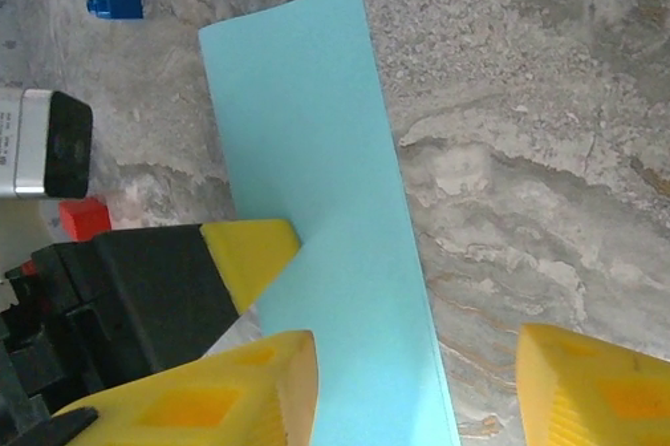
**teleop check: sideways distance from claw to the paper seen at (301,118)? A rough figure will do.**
5 centimetres to the left, roughly.

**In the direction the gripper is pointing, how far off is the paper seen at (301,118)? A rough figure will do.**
14 centimetres forward.

